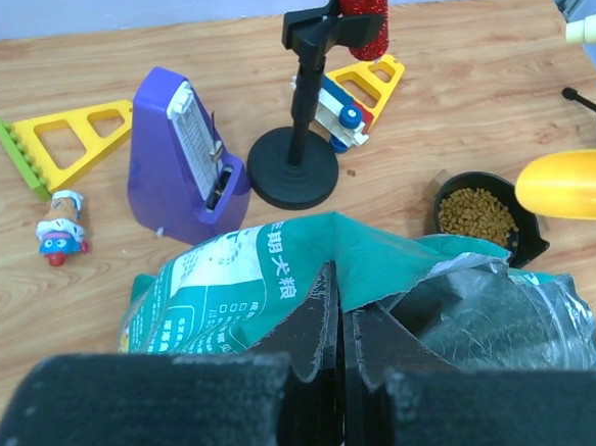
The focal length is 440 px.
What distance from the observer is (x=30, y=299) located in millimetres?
459

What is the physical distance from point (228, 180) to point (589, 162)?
1.102 ft

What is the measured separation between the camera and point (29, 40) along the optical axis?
1.897 ft

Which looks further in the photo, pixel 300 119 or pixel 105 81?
pixel 105 81

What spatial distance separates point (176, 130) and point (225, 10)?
35.1 cm

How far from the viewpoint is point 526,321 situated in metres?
0.161

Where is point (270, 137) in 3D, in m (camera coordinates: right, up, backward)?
(-0.032, 0.103, -0.538)

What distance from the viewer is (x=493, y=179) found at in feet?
1.654

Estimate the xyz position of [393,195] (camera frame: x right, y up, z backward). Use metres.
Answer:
(0.119, 0.034, -0.542)

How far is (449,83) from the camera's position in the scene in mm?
624

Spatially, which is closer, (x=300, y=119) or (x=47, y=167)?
(x=300, y=119)

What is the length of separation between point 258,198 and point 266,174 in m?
0.030

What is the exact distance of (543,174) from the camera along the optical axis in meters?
0.370

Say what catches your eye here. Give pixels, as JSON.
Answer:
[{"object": "bag", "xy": [232, 281]}]

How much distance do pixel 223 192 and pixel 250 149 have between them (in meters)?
0.098

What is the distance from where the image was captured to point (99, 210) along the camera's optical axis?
0.501 m

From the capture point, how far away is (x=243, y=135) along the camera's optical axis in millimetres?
555

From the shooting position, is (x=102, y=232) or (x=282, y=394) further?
(x=102, y=232)
